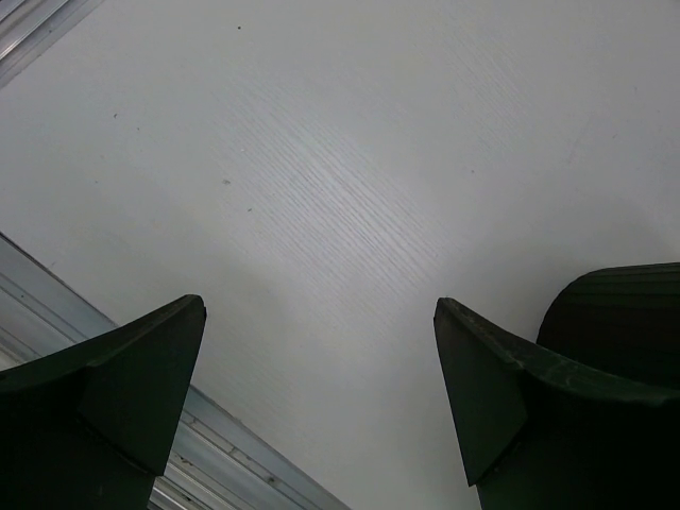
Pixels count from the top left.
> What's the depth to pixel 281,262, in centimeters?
Looks like 33.4 cm.
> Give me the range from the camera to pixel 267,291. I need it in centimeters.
Its depth is about 33.1 cm.
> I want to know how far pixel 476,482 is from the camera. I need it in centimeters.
Approximately 10.8 cm.
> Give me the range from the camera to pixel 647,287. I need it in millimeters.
Looks like 311 mm.
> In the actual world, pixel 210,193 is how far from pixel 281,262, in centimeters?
~7.6 cm
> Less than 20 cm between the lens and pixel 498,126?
no
